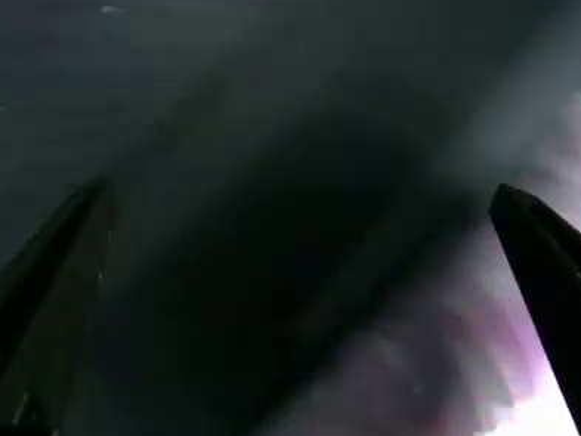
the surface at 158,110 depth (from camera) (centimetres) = 30
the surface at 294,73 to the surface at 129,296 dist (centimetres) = 18
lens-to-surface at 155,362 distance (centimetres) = 27
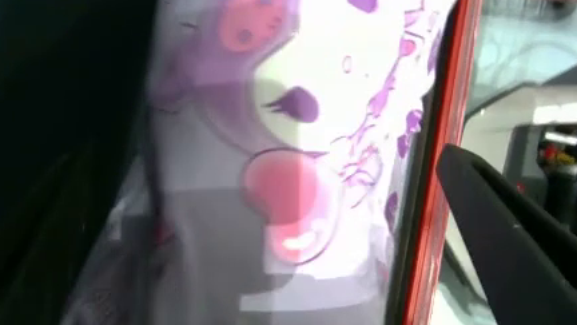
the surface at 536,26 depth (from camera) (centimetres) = 107
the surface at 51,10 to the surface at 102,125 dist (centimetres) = 7
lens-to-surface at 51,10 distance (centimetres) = 23
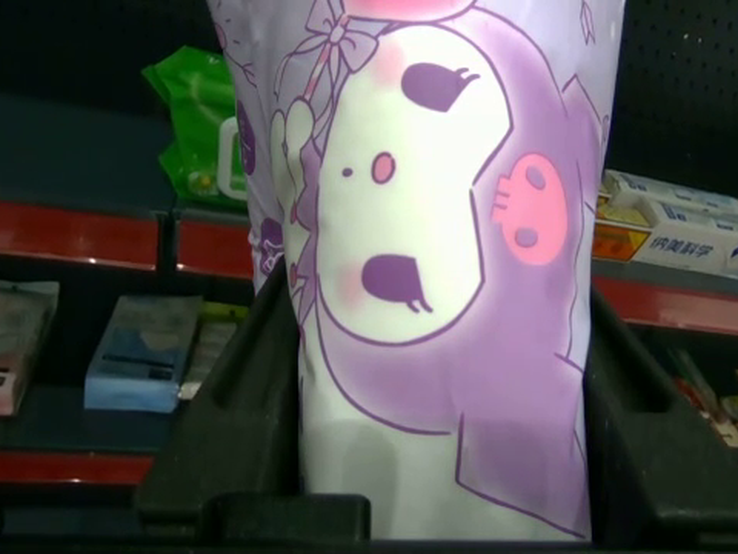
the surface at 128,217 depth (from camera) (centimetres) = 38
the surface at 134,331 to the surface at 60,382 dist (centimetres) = 12
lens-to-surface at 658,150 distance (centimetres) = 75
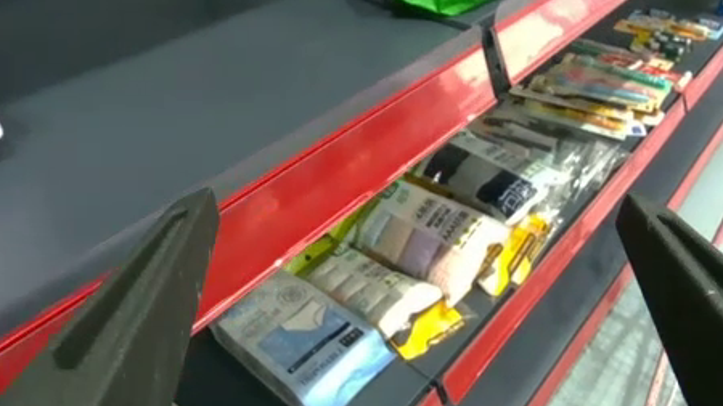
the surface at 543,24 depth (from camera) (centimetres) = 38
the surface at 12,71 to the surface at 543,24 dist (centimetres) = 34
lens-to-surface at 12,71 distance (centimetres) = 33
